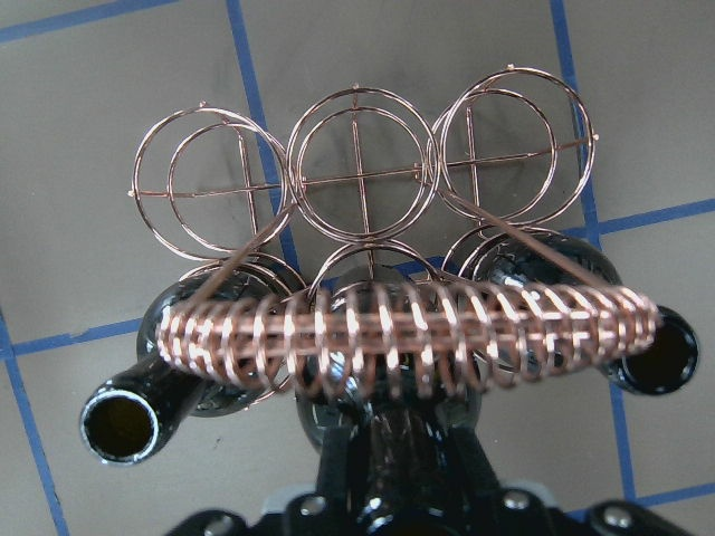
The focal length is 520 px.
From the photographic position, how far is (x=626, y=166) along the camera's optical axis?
0.40 metres

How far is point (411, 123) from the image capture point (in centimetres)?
39.7

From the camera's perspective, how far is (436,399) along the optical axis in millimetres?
168

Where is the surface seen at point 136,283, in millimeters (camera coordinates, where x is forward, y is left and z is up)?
(414, 182, -15)

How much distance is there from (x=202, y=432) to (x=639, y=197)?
0.40 meters

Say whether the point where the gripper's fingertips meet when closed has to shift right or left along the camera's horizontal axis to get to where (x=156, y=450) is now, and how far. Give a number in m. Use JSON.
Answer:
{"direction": "left", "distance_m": 0.077}

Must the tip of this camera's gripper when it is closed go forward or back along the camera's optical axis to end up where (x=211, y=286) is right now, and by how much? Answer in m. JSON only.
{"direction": "forward", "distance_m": 0.085}

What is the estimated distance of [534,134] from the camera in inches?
15.69

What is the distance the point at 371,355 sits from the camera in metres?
0.09

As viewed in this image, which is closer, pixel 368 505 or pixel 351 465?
pixel 368 505

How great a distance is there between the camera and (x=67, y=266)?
1.353 feet

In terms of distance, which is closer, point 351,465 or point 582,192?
point 351,465

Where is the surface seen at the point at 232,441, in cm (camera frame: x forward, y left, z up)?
(43.3, 11.0, -14.9)

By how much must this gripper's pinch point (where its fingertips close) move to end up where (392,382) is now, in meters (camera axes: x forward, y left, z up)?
(0.000, 0.002, 0.024)

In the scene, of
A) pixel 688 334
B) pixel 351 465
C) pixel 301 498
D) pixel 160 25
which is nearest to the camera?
pixel 301 498

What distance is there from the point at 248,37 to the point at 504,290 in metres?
0.36

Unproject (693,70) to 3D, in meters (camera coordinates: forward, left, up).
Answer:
(0.392, -0.252, 0.149)

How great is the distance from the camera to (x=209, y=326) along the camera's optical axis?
3.61 inches

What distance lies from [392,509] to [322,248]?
31.0 cm

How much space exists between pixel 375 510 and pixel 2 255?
1.386ft

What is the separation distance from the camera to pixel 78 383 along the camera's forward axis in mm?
426

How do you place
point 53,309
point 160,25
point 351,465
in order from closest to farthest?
point 351,465 → point 160,25 → point 53,309

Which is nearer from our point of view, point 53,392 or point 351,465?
point 351,465

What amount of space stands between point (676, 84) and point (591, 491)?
33.9cm

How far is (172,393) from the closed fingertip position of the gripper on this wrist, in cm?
7.8

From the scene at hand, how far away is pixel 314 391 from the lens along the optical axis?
16.9cm

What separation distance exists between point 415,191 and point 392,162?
28mm
